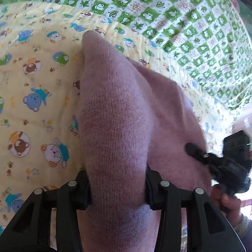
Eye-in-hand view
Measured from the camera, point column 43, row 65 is 5.7 inches away.
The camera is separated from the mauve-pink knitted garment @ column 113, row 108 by 3.8 inches.
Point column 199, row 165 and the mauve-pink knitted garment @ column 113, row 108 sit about 7.8 inches from each other.
